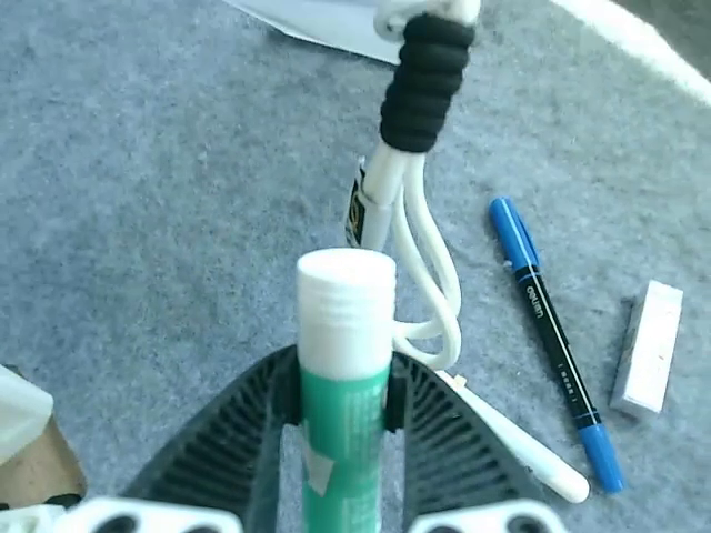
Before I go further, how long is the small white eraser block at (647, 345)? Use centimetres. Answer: approx. 6.1 centimetres
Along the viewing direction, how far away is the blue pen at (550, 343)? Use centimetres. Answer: approx. 22.2 centimetres
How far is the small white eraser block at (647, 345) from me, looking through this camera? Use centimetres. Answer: approx. 21.3 centimetres
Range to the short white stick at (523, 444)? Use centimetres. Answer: approx. 20.0 centimetres
